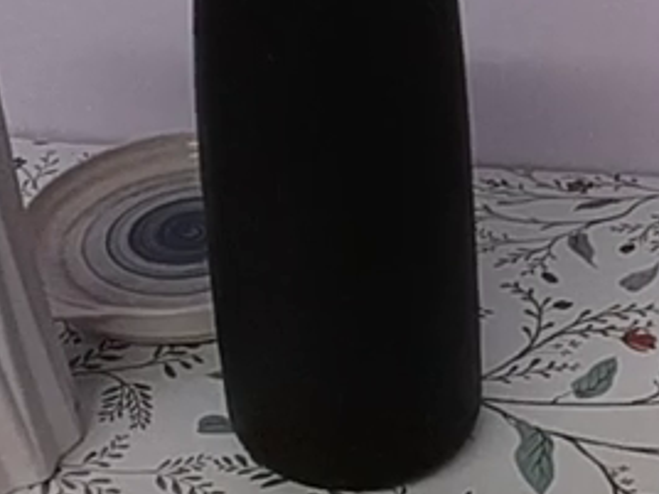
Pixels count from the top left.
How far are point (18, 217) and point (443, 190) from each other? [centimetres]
14.5 cm

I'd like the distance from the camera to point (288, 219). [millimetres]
243 mm

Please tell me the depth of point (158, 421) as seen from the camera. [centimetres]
33.6 cm

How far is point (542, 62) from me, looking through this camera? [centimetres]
47.0 cm

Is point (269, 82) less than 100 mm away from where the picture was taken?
no

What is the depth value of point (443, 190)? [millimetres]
247 mm

